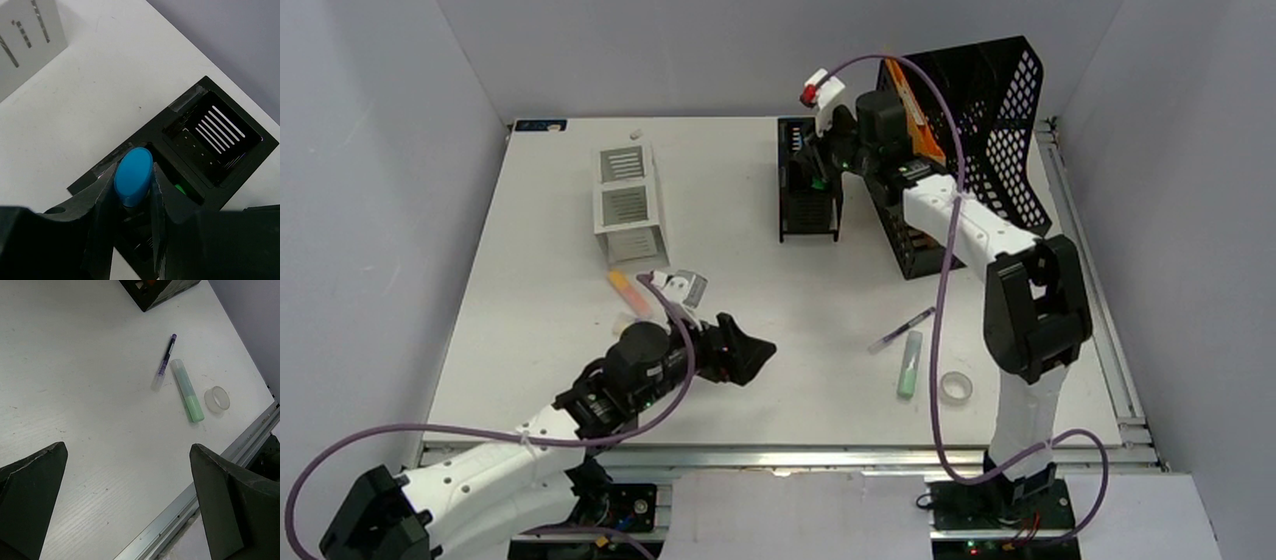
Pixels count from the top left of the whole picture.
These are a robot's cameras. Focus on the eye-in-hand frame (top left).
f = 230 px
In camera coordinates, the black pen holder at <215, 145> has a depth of 0.304 meters.
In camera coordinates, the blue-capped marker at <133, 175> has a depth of 0.115 meters.
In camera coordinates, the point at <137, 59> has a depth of 0.407 meters.
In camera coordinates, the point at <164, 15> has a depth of 0.458 meters.
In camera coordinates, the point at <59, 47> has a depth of 0.387 meters.
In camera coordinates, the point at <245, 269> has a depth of 0.029 meters.
